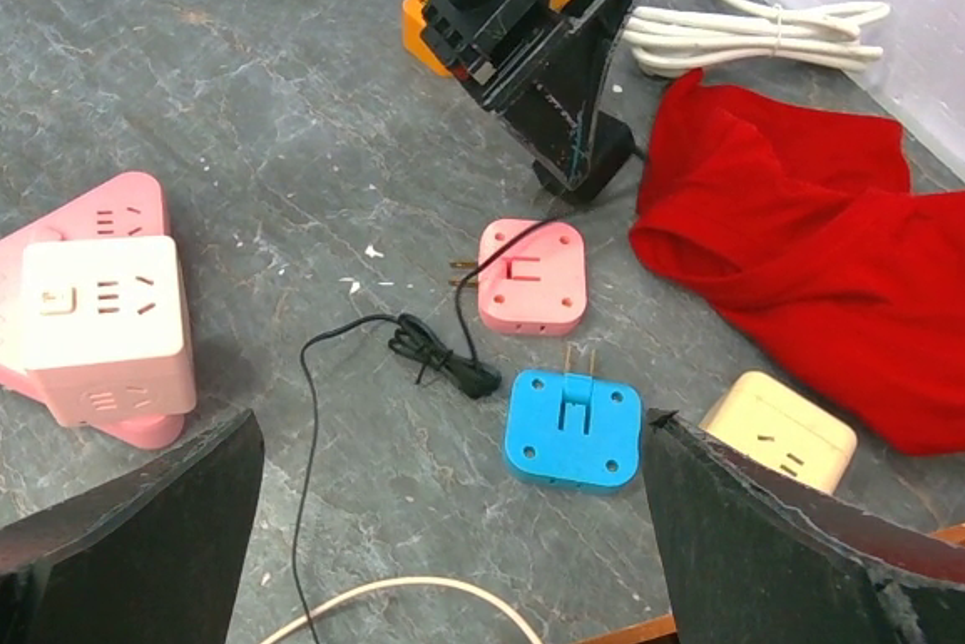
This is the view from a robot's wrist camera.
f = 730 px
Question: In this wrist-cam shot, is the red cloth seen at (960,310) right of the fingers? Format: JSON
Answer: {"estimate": true}

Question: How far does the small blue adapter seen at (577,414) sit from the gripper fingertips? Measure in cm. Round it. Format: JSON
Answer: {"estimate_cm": 21}

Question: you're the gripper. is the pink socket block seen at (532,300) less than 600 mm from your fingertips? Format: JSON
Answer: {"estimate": true}

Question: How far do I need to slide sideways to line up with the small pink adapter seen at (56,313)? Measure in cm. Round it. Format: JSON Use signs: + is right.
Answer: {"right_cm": -16}

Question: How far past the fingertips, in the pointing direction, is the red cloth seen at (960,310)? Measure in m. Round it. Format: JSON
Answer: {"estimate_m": 0.14}

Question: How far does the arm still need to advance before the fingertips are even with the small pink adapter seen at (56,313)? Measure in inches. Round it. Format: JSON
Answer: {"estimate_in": 4}

